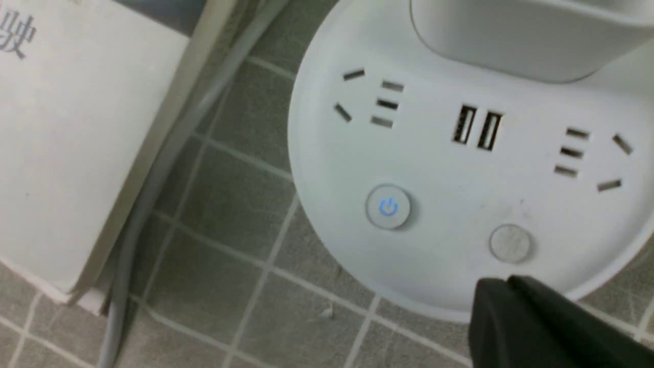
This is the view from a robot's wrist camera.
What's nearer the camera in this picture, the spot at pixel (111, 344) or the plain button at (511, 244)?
The plain button at (511, 244)

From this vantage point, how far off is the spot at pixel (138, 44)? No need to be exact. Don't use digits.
Seventeen centimetres

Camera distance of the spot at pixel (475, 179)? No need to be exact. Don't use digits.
Sixteen centimetres

